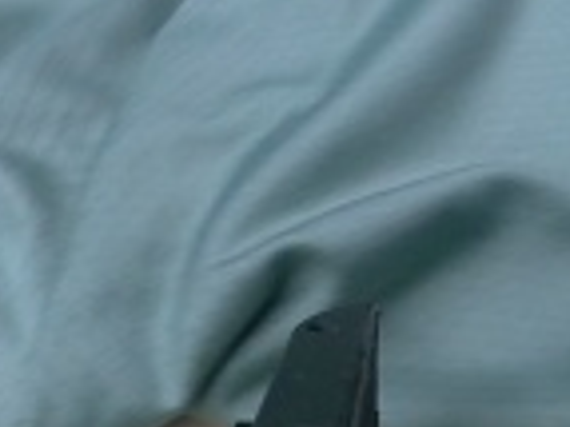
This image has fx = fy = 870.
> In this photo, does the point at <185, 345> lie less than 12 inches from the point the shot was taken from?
yes
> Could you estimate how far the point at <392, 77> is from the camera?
around 6.2 inches
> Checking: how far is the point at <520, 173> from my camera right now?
around 5.2 inches
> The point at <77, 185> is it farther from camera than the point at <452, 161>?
yes
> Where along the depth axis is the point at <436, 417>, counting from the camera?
around 4.5 inches
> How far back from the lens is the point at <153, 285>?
around 5.6 inches
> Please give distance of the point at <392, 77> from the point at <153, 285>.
around 2.2 inches
